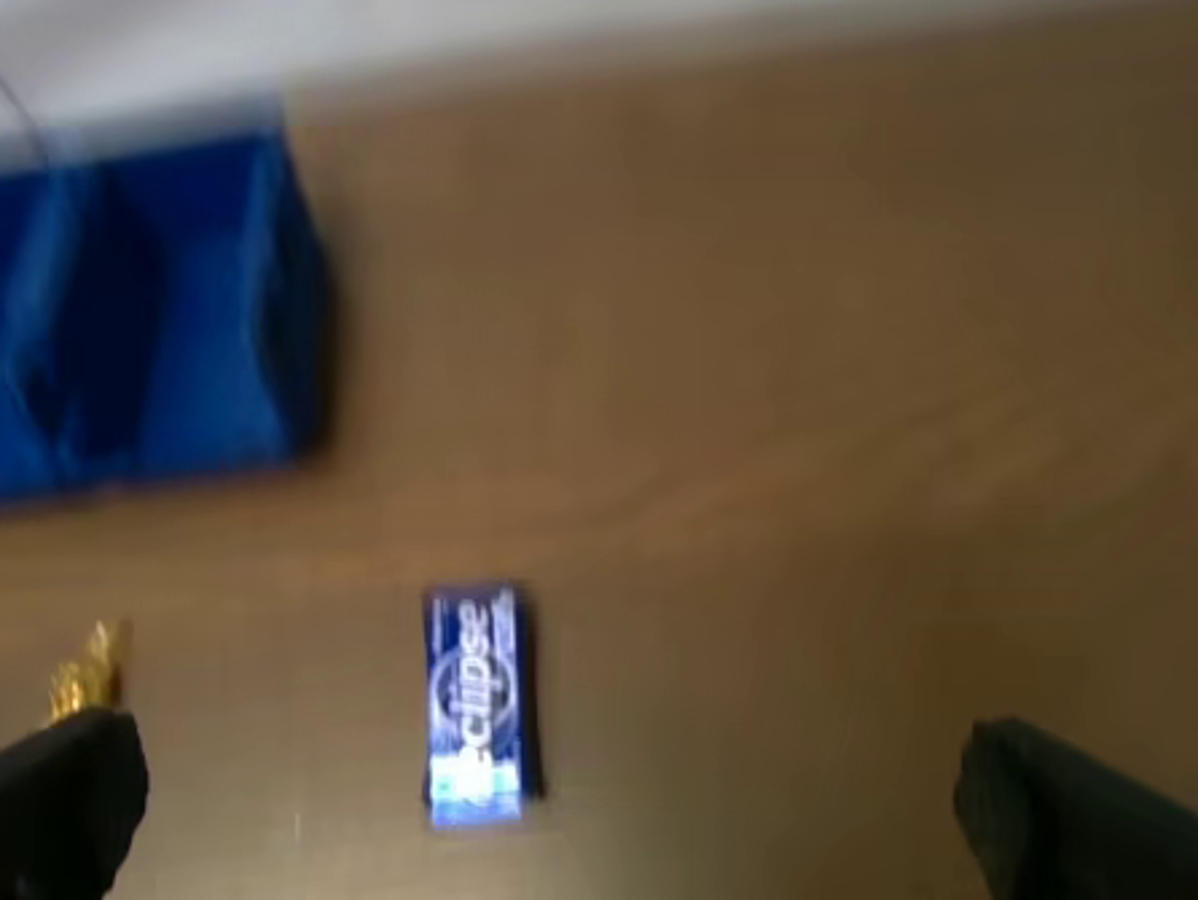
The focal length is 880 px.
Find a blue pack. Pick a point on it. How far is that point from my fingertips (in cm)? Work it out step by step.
Where the fingertips would meet: pixel (561, 717), depth ≈ 9.9 cm
Blue pack: pixel (484, 772), depth ≈ 29.5 cm
Forward = object depth - fingertip depth = 29.5 - 9.9 = 19.6 cm
Right of the fingertips ≈ -2.5 cm
Down from the fingertips ≈ 7.9 cm
Straight-line distance = √(forward² + right² + down²) = √(19.6² + (-2.5)² + 7.9²) = 21.3 cm
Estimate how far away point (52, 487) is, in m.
0.380
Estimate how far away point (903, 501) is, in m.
0.356
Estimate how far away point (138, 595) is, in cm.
36.5
